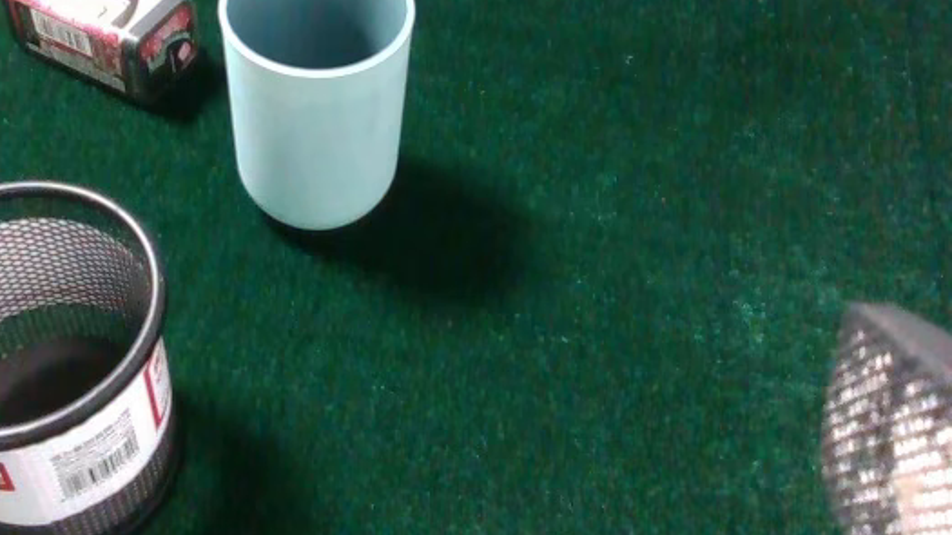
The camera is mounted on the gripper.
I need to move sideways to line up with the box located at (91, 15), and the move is 12.5 cm left.
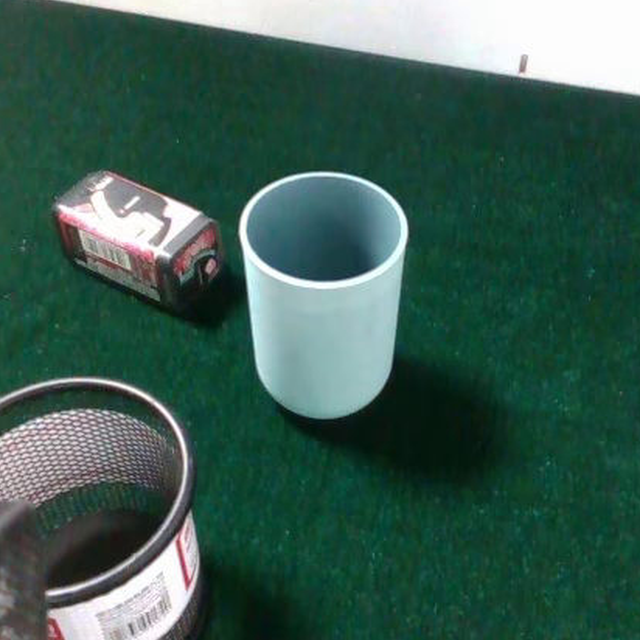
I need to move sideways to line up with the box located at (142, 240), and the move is 11.9 cm left.
